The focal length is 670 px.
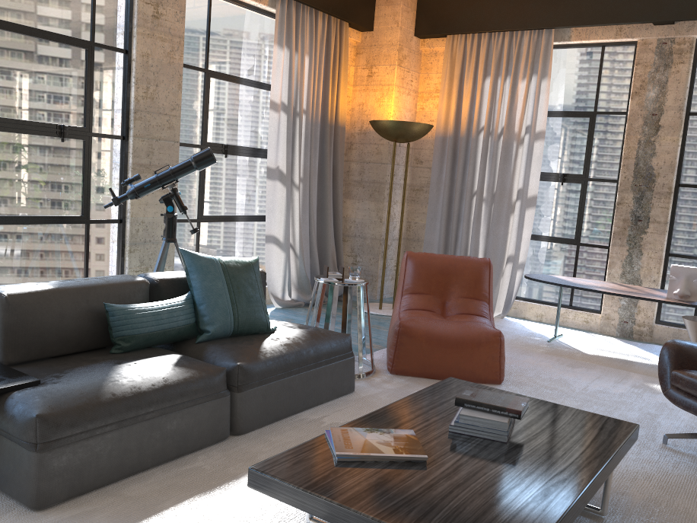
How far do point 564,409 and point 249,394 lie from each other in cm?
146

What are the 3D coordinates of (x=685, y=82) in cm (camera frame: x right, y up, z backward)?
(292, 155, -593)

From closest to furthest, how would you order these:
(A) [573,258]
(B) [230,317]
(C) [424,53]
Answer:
(B) [230,317] → (A) [573,258] → (C) [424,53]

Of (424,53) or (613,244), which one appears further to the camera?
(424,53)

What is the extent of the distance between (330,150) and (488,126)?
159cm

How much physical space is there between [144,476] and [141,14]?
3.55 m

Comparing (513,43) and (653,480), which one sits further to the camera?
(513,43)

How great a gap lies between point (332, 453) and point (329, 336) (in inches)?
61.4

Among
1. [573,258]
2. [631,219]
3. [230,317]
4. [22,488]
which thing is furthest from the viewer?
[573,258]

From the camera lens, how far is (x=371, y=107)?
281 inches

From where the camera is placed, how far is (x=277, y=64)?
604 centimetres

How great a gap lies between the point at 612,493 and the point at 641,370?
7.94ft

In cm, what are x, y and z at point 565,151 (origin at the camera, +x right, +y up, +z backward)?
(211, 107, -662)

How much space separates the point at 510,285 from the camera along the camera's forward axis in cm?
667

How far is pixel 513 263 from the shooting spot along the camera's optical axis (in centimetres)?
665

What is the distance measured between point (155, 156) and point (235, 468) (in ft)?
10.1

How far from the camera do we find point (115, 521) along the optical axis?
2.36 meters

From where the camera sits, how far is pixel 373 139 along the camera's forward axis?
7.15 meters

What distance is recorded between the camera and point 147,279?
3.51 metres

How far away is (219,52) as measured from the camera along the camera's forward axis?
5.72 meters

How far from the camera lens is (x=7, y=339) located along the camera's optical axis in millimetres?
2819

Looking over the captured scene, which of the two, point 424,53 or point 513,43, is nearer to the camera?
point 513,43

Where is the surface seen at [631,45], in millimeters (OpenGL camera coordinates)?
(2584, 1975, -6238)
